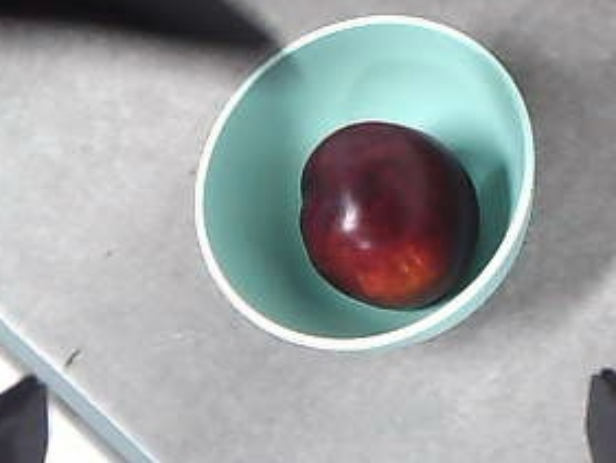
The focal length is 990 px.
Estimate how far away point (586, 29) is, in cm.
38.0
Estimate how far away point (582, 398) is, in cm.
32.8
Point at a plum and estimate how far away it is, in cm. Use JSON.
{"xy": [386, 211], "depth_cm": 31.7}
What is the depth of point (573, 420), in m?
0.326
